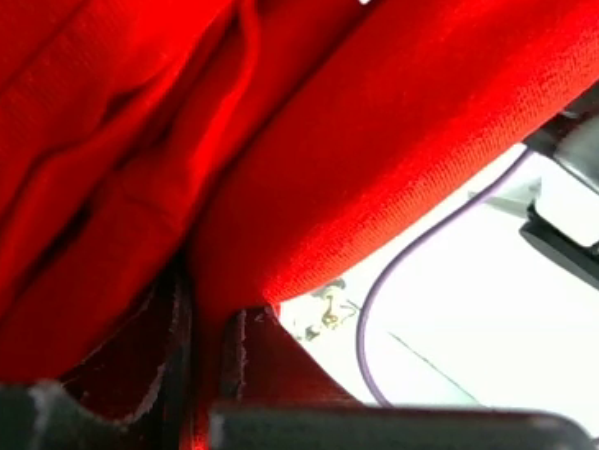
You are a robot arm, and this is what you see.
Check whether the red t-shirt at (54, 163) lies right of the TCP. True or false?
false
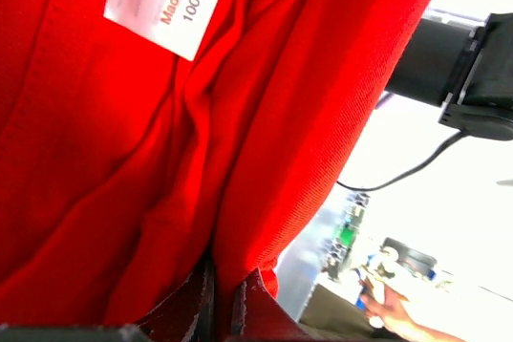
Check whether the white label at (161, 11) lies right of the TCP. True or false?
false
